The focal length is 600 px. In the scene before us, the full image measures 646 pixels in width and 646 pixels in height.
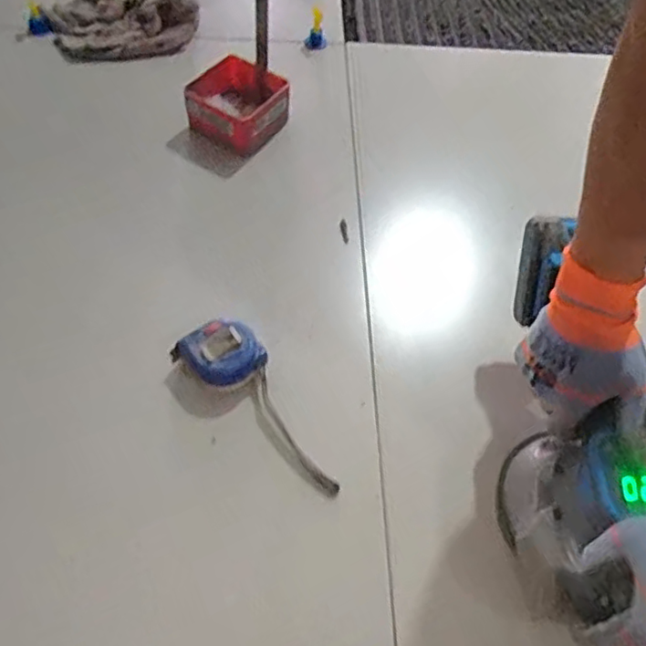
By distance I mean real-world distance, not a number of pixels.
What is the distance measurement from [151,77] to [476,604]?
74.9 cm

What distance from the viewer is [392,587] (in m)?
0.491

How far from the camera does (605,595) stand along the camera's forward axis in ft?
1.288

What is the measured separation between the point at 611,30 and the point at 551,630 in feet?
2.857

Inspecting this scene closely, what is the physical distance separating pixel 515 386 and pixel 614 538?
19.4 cm

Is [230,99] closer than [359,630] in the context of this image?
No

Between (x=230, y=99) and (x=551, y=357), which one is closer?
(x=551, y=357)

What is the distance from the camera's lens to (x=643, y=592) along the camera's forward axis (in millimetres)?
372

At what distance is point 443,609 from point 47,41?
2.683ft

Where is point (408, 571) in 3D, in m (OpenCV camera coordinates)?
(0.068, 0.196, 0.496)

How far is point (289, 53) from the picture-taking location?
830 millimetres

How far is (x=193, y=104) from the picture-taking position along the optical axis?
2.279 ft

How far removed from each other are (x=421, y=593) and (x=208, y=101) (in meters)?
0.593

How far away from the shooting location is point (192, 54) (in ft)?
2.763

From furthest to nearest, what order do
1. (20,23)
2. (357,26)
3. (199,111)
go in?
(357,26), (20,23), (199,111)

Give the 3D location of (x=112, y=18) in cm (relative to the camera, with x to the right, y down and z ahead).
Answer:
(-29.4, -42.7, 81.5)

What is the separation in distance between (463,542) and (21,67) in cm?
74.3

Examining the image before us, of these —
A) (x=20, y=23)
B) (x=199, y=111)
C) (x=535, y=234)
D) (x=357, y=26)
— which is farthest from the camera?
(x=357, y=26)

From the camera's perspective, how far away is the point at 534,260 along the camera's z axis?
524 millimetres

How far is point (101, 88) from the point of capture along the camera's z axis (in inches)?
31.29

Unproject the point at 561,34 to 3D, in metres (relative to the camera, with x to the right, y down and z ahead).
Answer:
(0.379, -0.459, 0.913)

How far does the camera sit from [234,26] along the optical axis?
0.857 metres

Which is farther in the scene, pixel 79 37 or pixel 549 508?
pixel 79 37
